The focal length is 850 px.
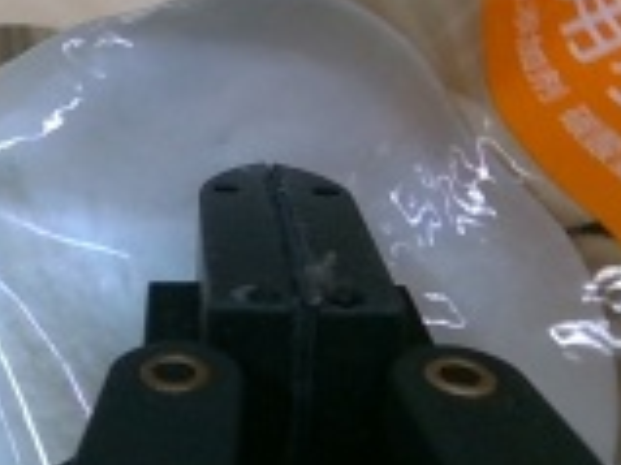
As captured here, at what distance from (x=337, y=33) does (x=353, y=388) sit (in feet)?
0.213

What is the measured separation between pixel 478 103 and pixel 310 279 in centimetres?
6.7

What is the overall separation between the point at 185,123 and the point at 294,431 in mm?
54

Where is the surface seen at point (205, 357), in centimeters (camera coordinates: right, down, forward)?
(-0.9, 1.0, 7.1)

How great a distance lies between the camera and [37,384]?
0.098 m

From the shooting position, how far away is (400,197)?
12.1 cm

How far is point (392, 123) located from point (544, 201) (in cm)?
2.4

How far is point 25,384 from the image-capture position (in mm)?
97

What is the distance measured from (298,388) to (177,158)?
0.048 m

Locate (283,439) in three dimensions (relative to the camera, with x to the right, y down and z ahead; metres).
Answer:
(-0.003, 0.018, 0.077)

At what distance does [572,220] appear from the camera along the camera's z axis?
12.6cm

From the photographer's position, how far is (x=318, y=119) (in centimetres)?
12.2

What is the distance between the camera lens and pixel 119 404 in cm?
6.5

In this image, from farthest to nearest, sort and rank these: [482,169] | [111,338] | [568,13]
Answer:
[568,13]
[482,169]
[111,338]

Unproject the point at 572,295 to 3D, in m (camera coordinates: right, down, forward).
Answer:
(0.033, 0.008, 0.118)

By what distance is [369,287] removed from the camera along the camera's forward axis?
81 mm

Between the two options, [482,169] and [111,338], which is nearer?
[111,338]

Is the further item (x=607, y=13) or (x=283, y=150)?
(x=607, y=13)

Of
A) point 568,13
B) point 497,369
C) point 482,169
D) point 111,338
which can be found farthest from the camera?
point 568,13

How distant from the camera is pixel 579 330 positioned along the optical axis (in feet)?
0.378

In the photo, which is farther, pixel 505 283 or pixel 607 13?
pixel 607 13

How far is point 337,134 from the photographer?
0.401 feet

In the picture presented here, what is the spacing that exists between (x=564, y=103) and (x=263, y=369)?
0.087 meters
